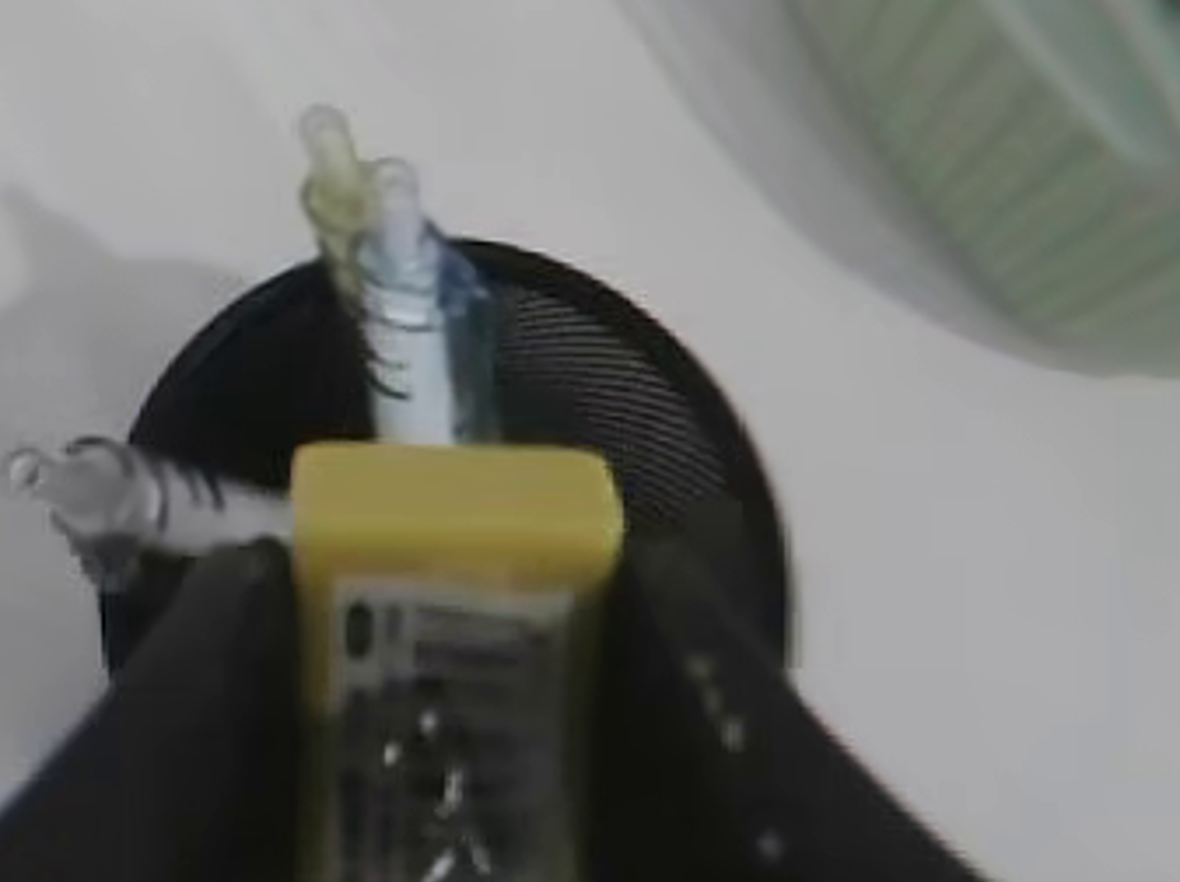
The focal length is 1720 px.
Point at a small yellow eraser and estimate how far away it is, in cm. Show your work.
Location: (456, 565)
Edges: (306, 703), (586, 703)
Apparent size = 586 - 306 = 280 px
Real size ~ 1.7 cm
Depth = focal length * real size / apparent size = 1720 * 1.7 / 280 = 10.4 cm
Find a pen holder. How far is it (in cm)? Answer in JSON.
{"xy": [590, 372], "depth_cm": 22.6}
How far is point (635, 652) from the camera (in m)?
0.102
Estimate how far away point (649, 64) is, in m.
0.348
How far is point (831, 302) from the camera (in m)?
0.332
